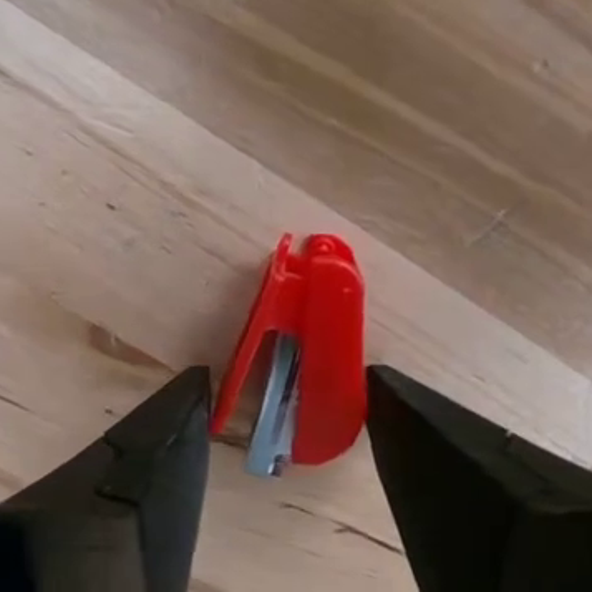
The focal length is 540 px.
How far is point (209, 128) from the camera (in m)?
0.09
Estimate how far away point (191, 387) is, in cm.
9.4
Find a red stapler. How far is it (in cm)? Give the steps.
Pixel: (310, 296)
Edge pixels: (242, 333), (364, 383)
Size in the image = sqrt((364 - 242)^2 + (383 - 333)^2) = 132 px
Real size ≈ 2.5 cm
Depth = focal length * real size / size in the image = 540 * 2.5 / 132 = 10.2 cm
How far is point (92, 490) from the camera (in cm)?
6.0
